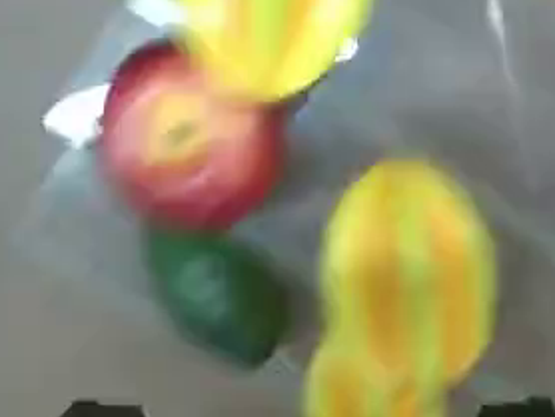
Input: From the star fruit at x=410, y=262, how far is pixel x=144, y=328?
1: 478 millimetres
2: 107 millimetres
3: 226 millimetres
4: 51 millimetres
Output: 3
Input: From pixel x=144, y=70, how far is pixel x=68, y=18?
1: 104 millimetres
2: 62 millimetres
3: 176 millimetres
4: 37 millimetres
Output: 3
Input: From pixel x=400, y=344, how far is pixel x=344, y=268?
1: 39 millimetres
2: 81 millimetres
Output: 1
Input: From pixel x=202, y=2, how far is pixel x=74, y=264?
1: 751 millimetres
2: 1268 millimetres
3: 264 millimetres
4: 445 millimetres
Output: 3
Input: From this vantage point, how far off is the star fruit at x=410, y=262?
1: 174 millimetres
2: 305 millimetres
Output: 2
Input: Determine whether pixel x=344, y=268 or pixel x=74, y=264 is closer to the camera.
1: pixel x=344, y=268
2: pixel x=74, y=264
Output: 1
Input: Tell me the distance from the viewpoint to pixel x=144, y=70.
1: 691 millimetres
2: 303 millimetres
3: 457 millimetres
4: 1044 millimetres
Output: 2
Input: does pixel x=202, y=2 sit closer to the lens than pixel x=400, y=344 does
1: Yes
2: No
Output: 1
